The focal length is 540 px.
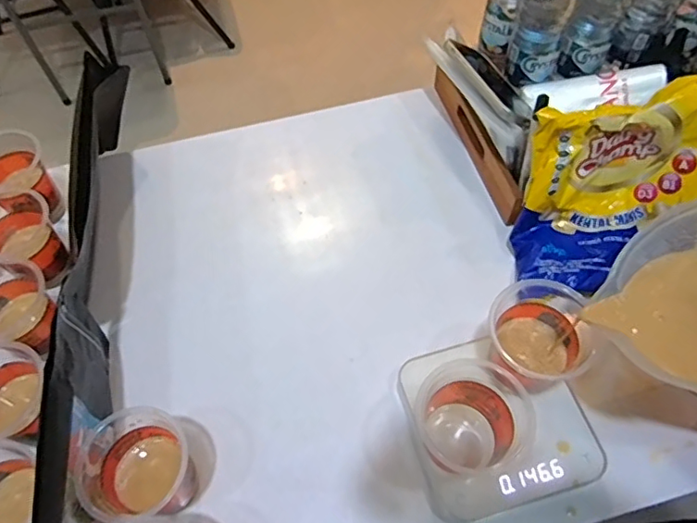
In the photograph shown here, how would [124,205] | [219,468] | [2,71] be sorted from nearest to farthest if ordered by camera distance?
[219,468] < [124,205] < [2,71]

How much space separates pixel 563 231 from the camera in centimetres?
63.3

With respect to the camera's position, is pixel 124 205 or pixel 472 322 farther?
pixel 124 205

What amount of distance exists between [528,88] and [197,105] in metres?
1.62

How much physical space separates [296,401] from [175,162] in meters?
0.38

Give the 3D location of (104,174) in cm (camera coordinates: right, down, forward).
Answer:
(-32.7, -11.6, 72.0)

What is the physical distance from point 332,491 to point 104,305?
0.34m

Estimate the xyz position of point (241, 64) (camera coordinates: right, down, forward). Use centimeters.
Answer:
(-44.4, -81.2, 224.2)

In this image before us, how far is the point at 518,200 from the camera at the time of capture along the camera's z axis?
0.63 metres

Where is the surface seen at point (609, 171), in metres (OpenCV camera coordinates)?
(0.292, -0.100, 0.614)

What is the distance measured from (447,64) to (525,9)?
0.10m

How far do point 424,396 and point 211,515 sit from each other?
239 millimetres

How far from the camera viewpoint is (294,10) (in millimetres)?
2423

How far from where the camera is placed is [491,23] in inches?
26.87

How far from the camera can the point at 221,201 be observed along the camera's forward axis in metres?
0.70

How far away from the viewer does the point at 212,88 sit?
6.963 feet

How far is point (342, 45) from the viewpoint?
7.946 feet

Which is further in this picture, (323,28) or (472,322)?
(323,28)

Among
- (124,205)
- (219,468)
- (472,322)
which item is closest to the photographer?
(219,468)

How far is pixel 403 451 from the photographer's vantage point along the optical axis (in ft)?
1.77

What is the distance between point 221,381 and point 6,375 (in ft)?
0.67

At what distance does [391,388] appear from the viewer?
0.57 meters

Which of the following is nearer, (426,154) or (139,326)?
(139,326)
